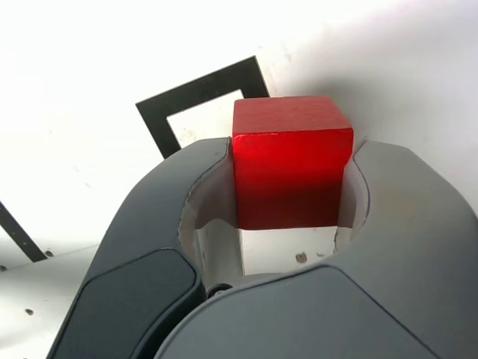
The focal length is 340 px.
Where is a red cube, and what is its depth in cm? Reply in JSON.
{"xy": [291, 141], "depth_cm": 10.7}
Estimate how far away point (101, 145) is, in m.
0.276
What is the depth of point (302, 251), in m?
0.310
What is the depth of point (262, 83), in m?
0.240
